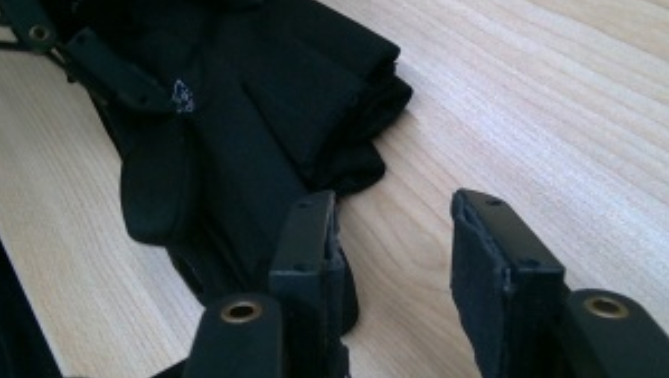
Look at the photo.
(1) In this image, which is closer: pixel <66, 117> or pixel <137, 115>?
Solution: pixel <137, 115>
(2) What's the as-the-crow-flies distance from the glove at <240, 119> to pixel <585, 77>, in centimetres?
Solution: about 11.9 centimeters
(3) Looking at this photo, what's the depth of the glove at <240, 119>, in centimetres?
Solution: about 17.3 centimeters
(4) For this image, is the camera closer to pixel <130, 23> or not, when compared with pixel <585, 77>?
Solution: nope
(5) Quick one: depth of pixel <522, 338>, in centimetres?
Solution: about 7.1 centimeters
